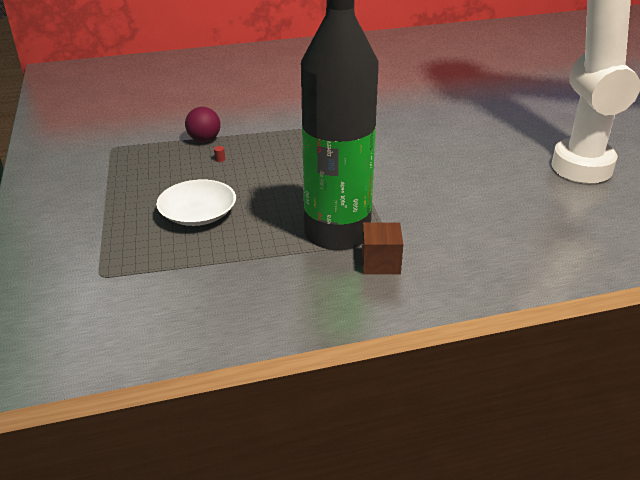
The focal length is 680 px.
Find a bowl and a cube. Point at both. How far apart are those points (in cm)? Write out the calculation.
Bowl: pixel (196, 202), depth ≈ 95.2 cm
Cube: pixel (382, 248), depth ≈ 80.5 cm
Offset in the image plane ≈ 25.5 cm
Depth offset = 95.2 − 80.5 = 14.7 cm
Distance = √(offset in the image plane² + depth offset²) = √(25.5² + 14.7²) = 29.4 cm
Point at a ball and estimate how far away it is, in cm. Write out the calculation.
Location: (202, 124)
Edge pixels: (185, 124), (220, 124)
Size in the image = 220 − 185 = 35 px
Physical size ≈ 5.5 cm
Distance from the camera = focal length × physical size / size in the image = 680 × 5.5 / 35 = 106.9 cm
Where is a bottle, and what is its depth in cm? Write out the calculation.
Location: (338, 129)
Edge pixels: (302, 125), (375, 125)
Size in the image = 375 − 302 = 73 px
Physical size ≈ 8.5 cm
Distance from the camera = focal length × physical size / size in the image = 680 × 8.5 / 73 = 79.2 cm
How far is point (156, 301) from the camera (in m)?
0.790
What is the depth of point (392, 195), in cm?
97.4
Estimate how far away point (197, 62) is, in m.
1.390
